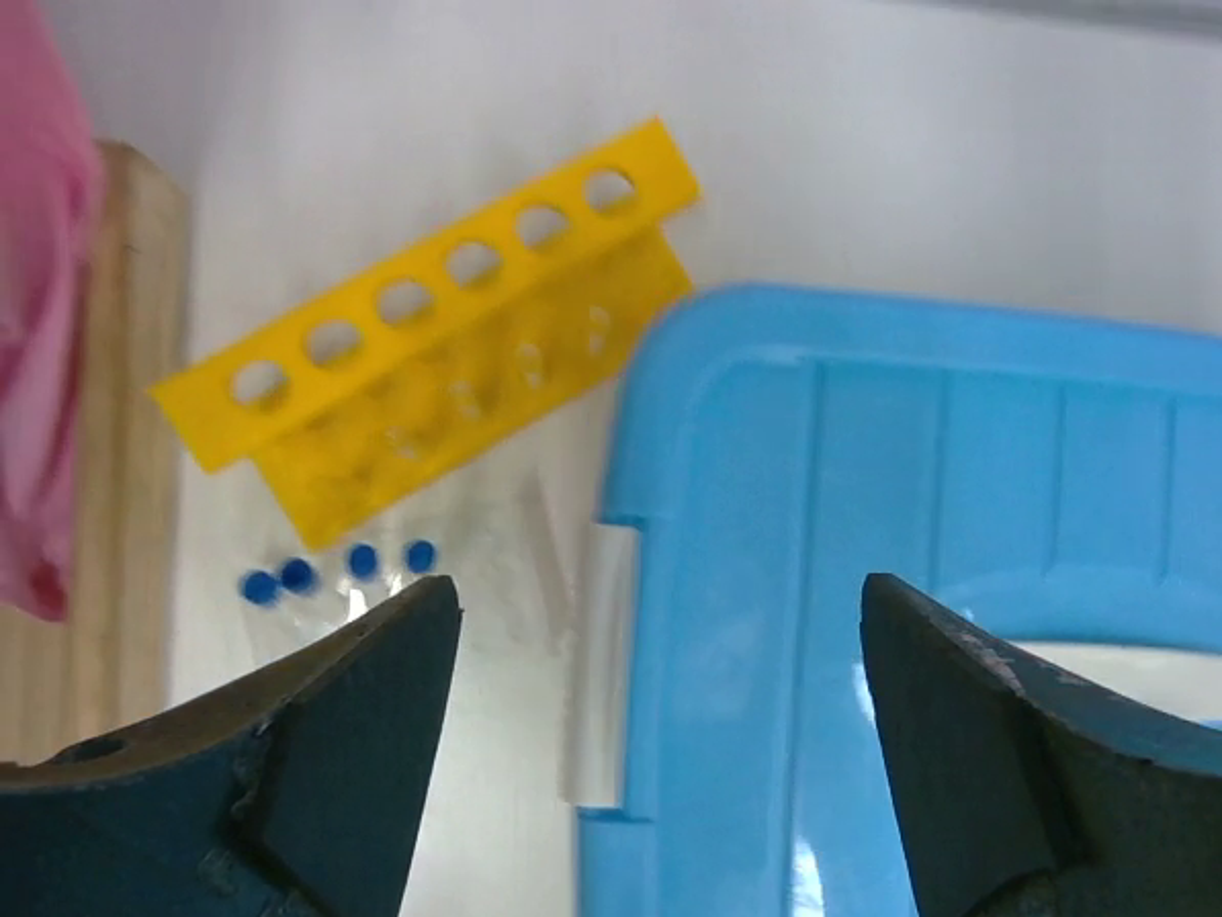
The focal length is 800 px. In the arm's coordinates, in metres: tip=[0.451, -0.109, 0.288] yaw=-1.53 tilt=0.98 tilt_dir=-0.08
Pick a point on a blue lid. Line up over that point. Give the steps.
Blue lid: at (1079, 479)
Where the gripper would land: (608, 581)
Gap right in the picture: about 0.154 m
Gap up in the picture: about 0.031 m
Picture right, in the arm's axes = (cos(yaw), sin(yaw)) = (cos(-1.53), sin(-1.53)) = (0.041, -0.999)
Picture up, in the arm's axes = (-sin(yaw), cos(yaw)) = (0.999, 0.041)
Move = gap right * picture right + gap up * picture up = 0.154 * (0.041, -0.999) + 0.031 * (0.999, 0.041) = (0.037, -0.153) m
Goal = tip + move = (0.451, -0.109) + (0.037, -0.153) = (0.488, -0.262) m
Distance to move = sqrt(0.037^2 + (-0.153)^2) = 0.157 m
Already lined up (within 0.02 m)? 0.157 >= 0.02, so no
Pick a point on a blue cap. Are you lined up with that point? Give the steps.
Blue cap: at (420, 553)
Where the gripper would land: (608, 581)
Gap right in the picture: about -0.066 m
Gap up in the picture: about 0.009 m
Picture right, in the arm's axes = (cos(yaw), sin(yaw)) = (cos(-1.53), sin(-1.53)) = (0.041, -0.999)
Picture up, in the arm's axes = (-sin(yaw), cos(yaw)) = (0.999, 0.041)
Move = gap right * picture right + gap up * picture up = -0.066 * (0.041, -0.999) + 0.009 * (0.999, 0.041) = (0.006, 0.066) m
Goal = tip + move = (0.451, -0.109) + (0.006, 0.066) = (0.457, -0.043) m
Distance to move = sqrt(0.006^2 + 0.066^2) = 0.066 m
Lined up (within 0.02 m)? 0.066 >= 0.02, so no
